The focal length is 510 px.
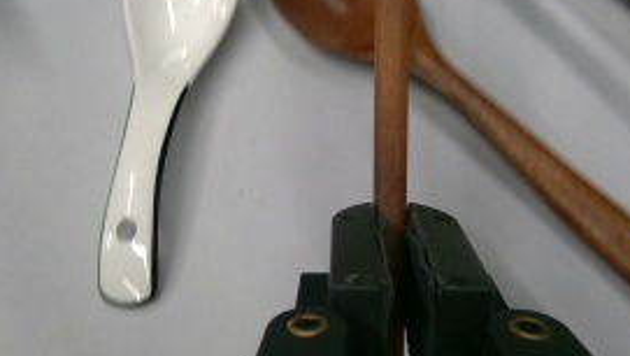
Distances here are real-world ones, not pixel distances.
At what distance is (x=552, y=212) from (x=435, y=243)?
70 mm

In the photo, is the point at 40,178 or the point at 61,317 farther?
the point at 40,178

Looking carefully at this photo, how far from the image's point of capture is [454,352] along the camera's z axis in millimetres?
71

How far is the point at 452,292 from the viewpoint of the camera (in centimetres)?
7.0

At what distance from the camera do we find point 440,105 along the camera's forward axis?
6.18 inches

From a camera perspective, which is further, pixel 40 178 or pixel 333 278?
pixel 40 178

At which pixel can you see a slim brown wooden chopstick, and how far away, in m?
[389,68], 0.094 m

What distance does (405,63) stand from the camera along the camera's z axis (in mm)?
94

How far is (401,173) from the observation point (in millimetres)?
95

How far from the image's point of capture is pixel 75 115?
178mm

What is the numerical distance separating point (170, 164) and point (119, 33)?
0.063m

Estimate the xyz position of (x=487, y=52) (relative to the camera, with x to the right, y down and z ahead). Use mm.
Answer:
(56, -41, 164)

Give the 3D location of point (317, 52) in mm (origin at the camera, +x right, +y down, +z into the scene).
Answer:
(1, -42, 174)

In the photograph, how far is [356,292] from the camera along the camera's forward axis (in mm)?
71

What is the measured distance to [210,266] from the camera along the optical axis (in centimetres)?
14.5

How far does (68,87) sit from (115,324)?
9.0cm

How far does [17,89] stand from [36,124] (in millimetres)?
19

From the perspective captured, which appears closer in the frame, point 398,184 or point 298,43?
point 398,184
